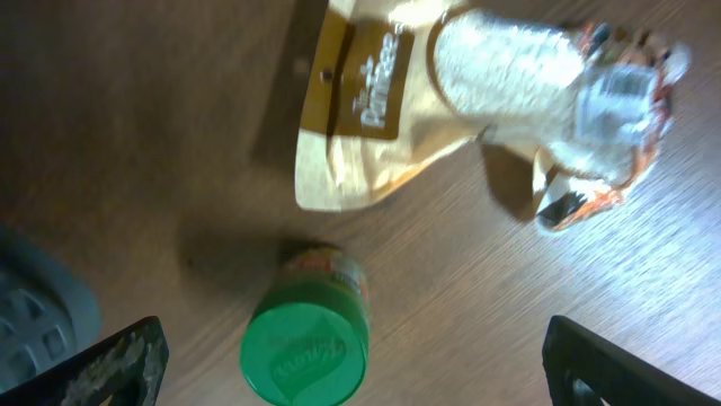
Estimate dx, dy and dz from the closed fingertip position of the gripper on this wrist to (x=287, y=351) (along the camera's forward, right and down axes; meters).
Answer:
(0.088, -0.035, 0.040)

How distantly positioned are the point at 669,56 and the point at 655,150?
0.196ft

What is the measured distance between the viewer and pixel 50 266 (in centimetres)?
26.1

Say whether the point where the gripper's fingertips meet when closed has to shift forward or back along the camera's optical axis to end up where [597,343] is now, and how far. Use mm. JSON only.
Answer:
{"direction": "back", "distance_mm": 19}

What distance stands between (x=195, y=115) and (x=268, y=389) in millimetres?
174

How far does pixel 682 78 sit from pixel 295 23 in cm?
24.4

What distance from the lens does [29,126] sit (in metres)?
0.25

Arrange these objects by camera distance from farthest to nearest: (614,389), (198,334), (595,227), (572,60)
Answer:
1. (198,334)
2. (595,227)
3. (572,60)
4. (614,389)

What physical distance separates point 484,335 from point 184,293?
226 mm

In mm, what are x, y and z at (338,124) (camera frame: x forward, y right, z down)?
(212, -11, -45)

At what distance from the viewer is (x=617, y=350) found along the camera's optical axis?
7.4 centimetres

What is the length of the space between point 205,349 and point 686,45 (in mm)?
386

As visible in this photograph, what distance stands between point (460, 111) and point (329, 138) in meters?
0.08

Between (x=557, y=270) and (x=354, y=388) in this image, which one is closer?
(x=354, y=388)

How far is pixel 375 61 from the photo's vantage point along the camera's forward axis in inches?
8.18

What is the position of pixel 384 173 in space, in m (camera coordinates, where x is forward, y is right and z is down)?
(0.212, 0.016, -0.017)

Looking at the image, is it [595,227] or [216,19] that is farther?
[595,227]

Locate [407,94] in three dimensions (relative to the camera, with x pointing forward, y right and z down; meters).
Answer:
(0.209, 0.029, -0.061)

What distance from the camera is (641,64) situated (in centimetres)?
21.0

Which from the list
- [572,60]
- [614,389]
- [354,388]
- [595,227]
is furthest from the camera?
[595,227]

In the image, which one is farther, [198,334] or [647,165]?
[198,334]

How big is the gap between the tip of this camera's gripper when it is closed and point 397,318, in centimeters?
18.6

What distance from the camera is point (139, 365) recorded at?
0.08 m

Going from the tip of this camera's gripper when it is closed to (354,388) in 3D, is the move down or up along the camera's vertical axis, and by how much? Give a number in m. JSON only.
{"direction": "down", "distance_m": 0.061}

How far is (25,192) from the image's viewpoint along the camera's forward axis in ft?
0.84

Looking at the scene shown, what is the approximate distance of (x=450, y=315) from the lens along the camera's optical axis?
0.27 m

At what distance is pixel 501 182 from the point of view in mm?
245
